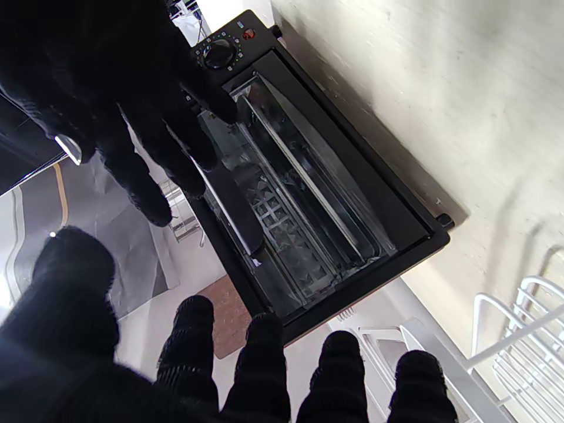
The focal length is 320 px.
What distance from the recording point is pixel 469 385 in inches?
6.21

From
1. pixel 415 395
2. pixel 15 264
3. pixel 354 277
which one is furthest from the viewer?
pixel 15 264

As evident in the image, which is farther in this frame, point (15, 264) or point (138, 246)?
point (15, 264)

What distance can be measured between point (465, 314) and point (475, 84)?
1.098 ft

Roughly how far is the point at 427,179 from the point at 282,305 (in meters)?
0.19

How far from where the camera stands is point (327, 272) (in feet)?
0.92

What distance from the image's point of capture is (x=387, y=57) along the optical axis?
263 millimetres

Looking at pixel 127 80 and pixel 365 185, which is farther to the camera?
pixel 365 185

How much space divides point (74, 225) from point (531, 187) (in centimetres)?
103.0

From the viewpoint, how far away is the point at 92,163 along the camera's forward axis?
99.6 cm

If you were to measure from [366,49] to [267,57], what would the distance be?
0.360 ft

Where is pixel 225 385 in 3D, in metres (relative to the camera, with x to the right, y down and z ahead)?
(-0.106, 0.328, 0.592)

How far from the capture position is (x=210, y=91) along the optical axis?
21.5 centimetres

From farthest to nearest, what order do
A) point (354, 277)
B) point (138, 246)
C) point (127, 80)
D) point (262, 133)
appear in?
point (138, 246), point (262, 133), point (354, 277), point (127, 80)

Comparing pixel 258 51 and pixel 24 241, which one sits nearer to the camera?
pixel 258 51

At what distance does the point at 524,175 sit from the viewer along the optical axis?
0.20 meters

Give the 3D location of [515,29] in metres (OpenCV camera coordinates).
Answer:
(0.106, -0.082, 0.151)

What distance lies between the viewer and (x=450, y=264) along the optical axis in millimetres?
385

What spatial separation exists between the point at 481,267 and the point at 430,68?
21.0 cm

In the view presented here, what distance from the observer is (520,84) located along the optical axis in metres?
0.17

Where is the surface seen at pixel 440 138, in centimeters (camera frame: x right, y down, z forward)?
(12.6, -5.8, 26.3)

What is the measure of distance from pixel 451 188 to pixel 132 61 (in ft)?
0.89

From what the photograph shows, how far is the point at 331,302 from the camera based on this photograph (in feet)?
0.84
